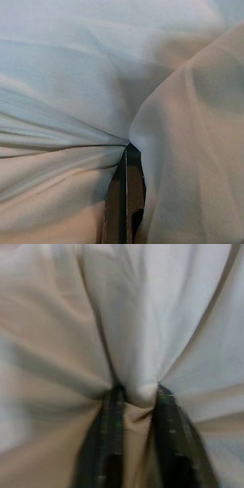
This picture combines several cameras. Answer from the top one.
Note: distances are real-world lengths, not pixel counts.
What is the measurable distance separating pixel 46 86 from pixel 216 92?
0.198 ft

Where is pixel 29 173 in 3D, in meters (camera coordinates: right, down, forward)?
(-0.034, 0.019, 0.078)

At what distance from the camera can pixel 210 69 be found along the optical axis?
0.06 metres

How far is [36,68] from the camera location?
0.08 meters

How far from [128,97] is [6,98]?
0.05 metres

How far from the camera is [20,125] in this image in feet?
0.27

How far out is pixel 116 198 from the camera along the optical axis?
0.07 meters

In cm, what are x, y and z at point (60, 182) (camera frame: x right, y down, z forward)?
(-2.3, 2.3, 8.0)

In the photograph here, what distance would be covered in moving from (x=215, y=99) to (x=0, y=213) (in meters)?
0.08

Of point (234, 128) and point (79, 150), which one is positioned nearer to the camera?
point (234, 128)

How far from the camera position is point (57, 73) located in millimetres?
78

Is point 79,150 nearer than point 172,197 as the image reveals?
No

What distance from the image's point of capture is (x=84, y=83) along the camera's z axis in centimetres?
8.0

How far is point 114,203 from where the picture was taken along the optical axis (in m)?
0.07

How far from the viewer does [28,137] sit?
0.272 ft

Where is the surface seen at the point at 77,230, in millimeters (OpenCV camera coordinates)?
(-16, 38, 74)

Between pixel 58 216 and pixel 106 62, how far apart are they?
5.8 cm

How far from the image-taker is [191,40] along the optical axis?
0.250ft

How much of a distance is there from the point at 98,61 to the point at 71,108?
0.070 ft
